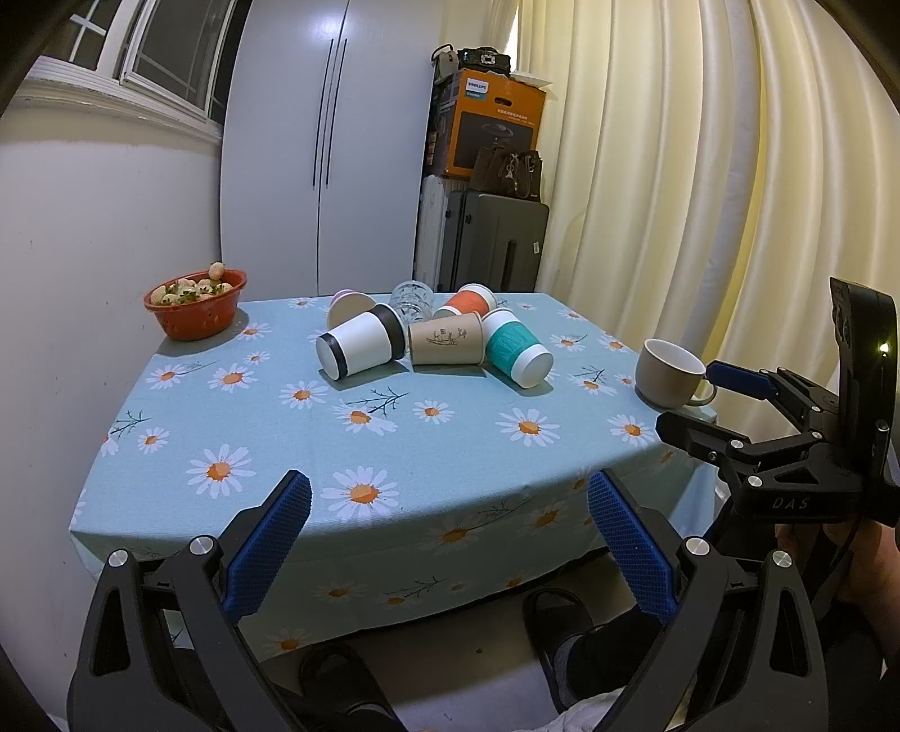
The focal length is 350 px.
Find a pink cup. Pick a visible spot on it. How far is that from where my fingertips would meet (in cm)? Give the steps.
Where the fingertips would meet: at (450, 467), depth ≈ 13.1 cm
Pink cup: at (349, 303), depth ≈ 44.0 cm
Ahead = object depth - fingertip depth = 44.0 - 13.1 = 30.9 cm
Right of the fingertips ≈ -13.4 cm
Down from the fingertips ≈ -13.2 cm
Straight-line distance = sqrt(ahead^2 + right^2 + down^2) = sqrt(30.9^2 + (-13.4)^2 + (-13.2)^2) = 36.2 cm
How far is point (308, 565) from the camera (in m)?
0.233
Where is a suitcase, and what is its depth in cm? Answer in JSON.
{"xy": [493, 242], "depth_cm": 132.6}
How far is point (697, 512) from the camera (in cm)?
40.7
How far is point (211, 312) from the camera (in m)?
0.411
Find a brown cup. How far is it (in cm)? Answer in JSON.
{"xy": [446, 338], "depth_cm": 41.5}
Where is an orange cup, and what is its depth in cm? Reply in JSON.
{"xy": [470, 300], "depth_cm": 51.0}
